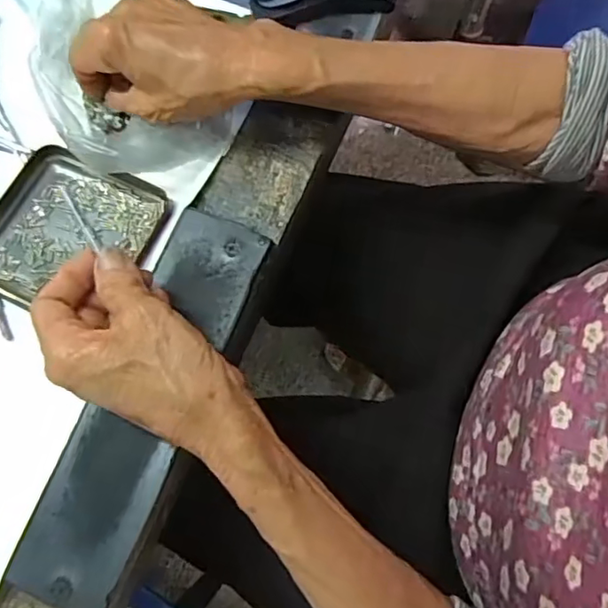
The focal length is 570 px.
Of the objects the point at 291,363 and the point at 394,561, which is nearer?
the point at 394,561

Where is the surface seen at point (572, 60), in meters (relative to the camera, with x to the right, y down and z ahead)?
(0.140, -0.128, 0.306)

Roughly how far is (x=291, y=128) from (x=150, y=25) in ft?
0.348

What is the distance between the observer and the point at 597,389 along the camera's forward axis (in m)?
0.269

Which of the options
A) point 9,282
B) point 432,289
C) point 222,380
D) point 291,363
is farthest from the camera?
point 291,363

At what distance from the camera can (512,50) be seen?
319 millimetres

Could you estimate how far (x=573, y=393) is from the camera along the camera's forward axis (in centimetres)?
27.7

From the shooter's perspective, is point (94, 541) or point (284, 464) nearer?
point (284, 464)

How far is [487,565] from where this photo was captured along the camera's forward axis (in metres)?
0.314

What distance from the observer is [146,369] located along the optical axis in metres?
0.226

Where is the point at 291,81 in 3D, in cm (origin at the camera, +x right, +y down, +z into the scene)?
(-0.7, -11.7, 29.6)

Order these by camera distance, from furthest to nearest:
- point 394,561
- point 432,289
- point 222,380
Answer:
1. point 432,289
2. point 394,561
3. point 222,380

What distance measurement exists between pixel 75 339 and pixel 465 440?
0.800 ft

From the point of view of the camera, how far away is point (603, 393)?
0.876 feet

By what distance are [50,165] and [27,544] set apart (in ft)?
0.719

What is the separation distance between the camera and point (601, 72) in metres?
0.297

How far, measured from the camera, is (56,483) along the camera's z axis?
28.4 cm

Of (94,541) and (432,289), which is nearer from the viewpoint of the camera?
(94,541)

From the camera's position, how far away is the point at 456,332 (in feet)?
1.505

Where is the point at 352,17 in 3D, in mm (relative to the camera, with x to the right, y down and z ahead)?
(32, -190, 373)

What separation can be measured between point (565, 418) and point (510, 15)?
1.153 m

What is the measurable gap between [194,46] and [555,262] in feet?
0.987

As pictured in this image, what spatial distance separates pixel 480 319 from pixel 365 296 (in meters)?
0.090
